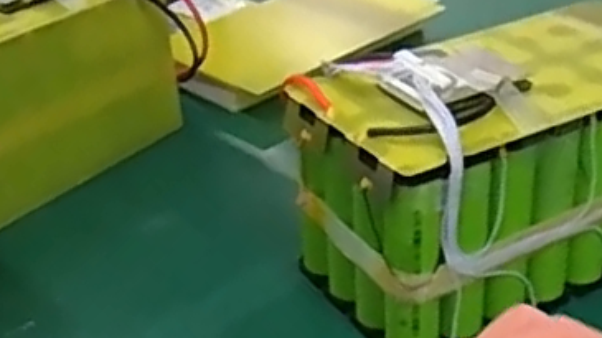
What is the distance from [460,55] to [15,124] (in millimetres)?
345

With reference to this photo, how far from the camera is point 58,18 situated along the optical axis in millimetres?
764

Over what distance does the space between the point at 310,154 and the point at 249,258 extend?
129 millimetres

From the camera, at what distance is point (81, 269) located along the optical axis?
700mm

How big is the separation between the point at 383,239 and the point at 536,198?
0.336ft

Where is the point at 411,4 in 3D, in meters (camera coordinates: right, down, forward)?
(0.120, -0.178, 1.032)

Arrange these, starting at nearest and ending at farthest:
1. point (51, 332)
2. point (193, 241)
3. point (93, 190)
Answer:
point (51, 332)
point (193, 241)
point (93, 190)

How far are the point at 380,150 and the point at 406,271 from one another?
74mm

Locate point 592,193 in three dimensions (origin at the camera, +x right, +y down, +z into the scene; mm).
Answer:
(184, 16, 595)

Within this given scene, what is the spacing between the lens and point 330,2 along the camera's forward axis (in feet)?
3.397

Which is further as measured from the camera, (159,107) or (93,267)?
(159,107)

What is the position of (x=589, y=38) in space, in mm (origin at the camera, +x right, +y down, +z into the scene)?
(199, -90, 654)

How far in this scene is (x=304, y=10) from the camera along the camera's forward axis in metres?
1.036

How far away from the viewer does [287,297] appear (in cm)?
66.3

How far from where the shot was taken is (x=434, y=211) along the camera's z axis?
0.534 meters

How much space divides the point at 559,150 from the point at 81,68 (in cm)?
40.2

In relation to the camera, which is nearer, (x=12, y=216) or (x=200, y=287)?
(x=200, y=287)

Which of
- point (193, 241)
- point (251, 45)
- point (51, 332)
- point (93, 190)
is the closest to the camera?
point (51, 332)

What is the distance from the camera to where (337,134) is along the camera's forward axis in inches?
22.44

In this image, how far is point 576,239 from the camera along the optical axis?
614mm

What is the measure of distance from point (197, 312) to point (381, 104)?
7.52 inches

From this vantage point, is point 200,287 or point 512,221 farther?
point 200,287

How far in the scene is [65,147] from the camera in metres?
0.780
